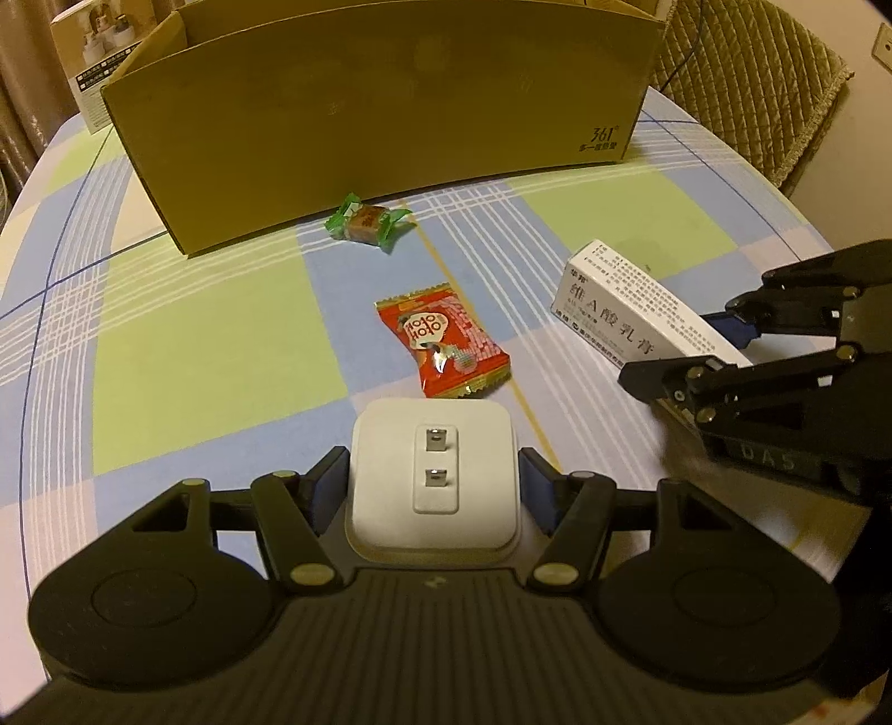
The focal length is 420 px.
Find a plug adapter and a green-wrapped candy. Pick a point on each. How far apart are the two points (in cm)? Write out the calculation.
Plug adapter: at (434, 480), depth ~ 13.2 cm
Green-wrapped candy: at (365, 221), depth ~ 23.0 cm
Difference in the image plane ~ 12.5 cm
Depth difference = 23.0 - 13.2 = 9.8 cm
Distance = sqrt(difference in the image plane**2 + depth difference**2) = sqrt(12.5**2 + 9.8**2) = 15.9 cm
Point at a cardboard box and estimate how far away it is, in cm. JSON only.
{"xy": [391, 112], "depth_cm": 20.2}
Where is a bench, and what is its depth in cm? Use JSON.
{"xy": [212, 329], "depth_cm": 20.5}
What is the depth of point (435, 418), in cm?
14.6
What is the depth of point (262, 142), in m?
0.19
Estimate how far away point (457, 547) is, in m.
0.12
